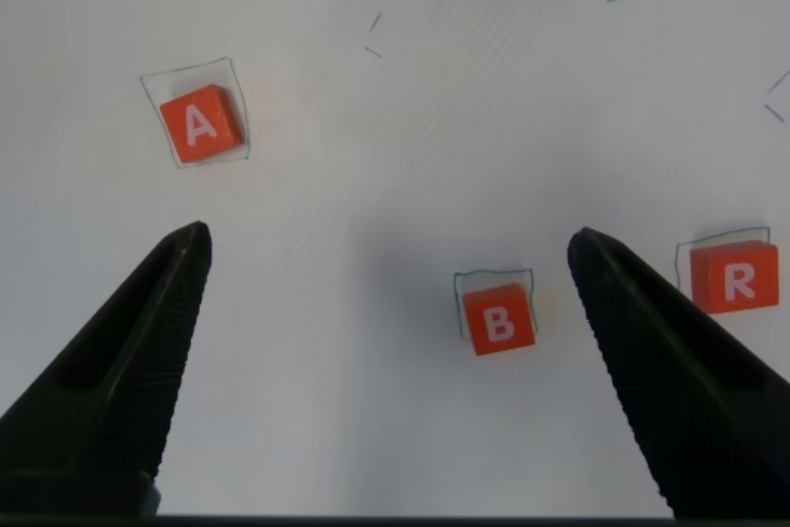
Operator: Can you tell how far the block near 198,114 is from the camera?
A: 23 centimeters
B: 11 centimeters
Robot: A
Operator: Looking at the block near 198,114, how wide is it?
A: 6 centimeters
B: 3 centimeters
Robot: B
